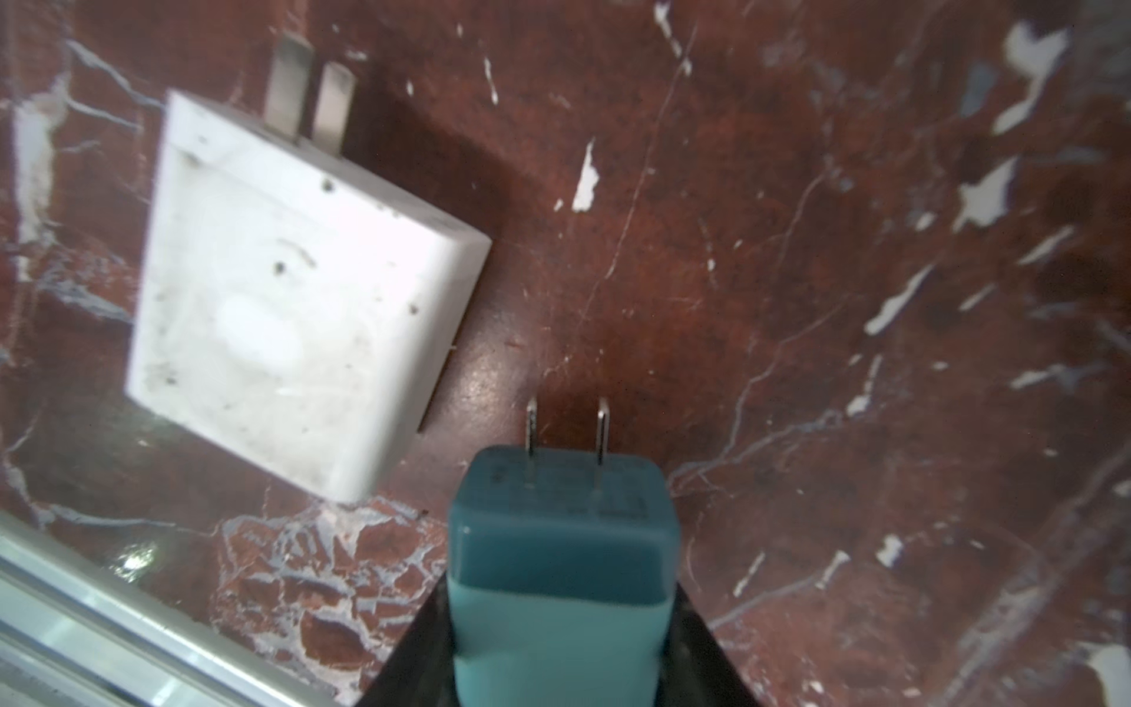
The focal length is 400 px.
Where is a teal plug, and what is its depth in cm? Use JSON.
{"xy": [563, 526], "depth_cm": 6.7}
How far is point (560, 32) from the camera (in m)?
0.083
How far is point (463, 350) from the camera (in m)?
0.103
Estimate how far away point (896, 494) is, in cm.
10.1
